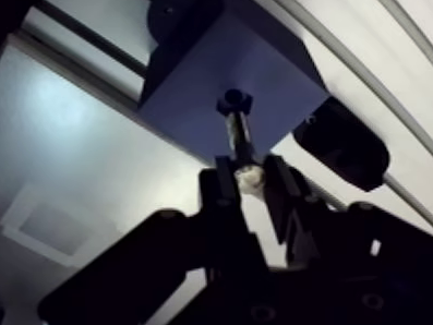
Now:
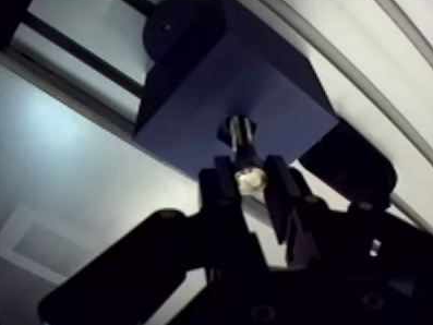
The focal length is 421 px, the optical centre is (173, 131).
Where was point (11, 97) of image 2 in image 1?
[21, 77]
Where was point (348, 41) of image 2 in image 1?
[340, 25]
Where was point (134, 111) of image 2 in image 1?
[138, 90]
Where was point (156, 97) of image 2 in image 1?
[156, 77]
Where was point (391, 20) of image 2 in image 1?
[380, 4]
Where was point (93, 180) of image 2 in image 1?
[98, 158]
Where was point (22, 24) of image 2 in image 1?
[33, 8]
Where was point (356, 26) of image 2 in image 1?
[347, 10]
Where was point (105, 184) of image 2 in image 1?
[109, 162]
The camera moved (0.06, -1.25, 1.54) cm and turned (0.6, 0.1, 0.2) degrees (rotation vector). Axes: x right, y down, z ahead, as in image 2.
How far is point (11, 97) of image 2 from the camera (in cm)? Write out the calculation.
In image 1: (21, 77)
Lens distortion: too large to triangulate
Depth ~ 26.7 cm
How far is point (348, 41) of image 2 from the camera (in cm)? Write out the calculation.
In image 1: (340, 25)
Lens distortion: too large to triangulate
Depth ~ 24.5 cm
